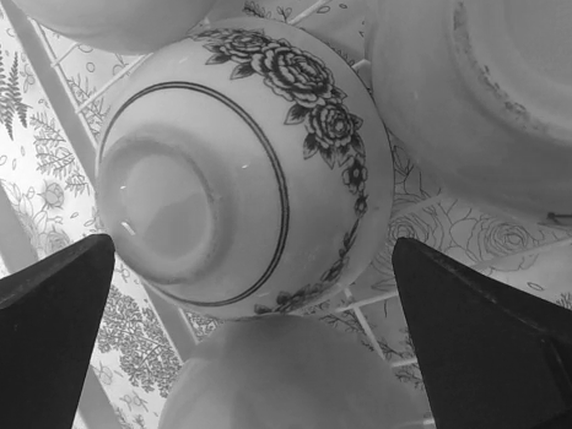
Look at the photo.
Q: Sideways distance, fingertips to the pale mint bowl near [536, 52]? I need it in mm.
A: 54 mm right or so.
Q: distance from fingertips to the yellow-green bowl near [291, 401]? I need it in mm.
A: 55 mm away.
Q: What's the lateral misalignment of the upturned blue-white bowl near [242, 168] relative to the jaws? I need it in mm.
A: For the upturned blue-white bowl near [242, 168]: 3 mm left.
